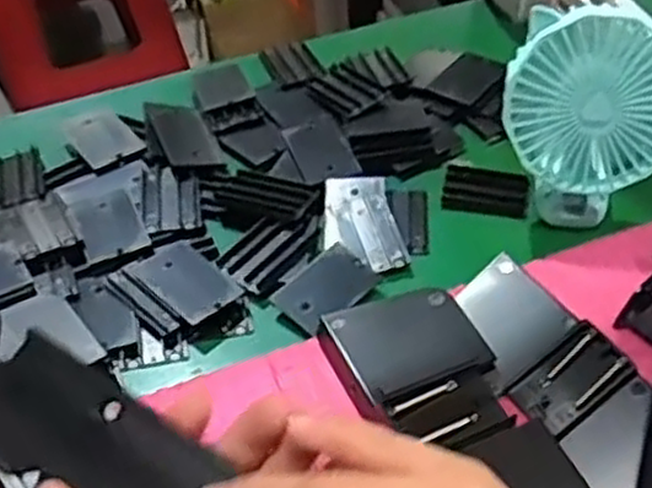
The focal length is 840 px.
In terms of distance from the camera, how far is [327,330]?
1.457 ft

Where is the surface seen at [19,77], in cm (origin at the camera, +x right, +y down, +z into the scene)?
(-56.4, -29.9, 174.5)

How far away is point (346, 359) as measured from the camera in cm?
43.2

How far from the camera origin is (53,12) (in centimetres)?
207.3

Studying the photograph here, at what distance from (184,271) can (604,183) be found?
0.807 feet

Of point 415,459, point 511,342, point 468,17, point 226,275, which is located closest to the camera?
point 415,459

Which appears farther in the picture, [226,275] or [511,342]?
[226,275]

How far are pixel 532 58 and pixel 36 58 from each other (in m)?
1.437

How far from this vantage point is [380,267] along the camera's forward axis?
1.618 ft

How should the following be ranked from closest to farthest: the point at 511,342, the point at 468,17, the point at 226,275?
the point at 511,342
the point at 226,275
the point at 468,17

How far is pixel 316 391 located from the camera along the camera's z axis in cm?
43.5

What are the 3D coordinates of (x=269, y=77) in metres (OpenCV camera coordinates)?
(-0.037, -0.115, 0.634)

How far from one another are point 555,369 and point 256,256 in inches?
7.35

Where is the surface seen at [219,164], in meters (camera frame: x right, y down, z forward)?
(-0.065, -0.047, 0.563)

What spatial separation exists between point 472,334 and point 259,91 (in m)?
0.256

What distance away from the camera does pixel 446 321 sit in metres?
0.445

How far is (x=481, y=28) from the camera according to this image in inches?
26.06

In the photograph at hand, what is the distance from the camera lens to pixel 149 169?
0.558 m

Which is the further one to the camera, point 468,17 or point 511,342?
point 468,17

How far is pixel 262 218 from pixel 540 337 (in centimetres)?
19.2

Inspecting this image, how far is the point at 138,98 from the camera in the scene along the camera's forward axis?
0.608 meters

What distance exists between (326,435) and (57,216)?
1.008ft
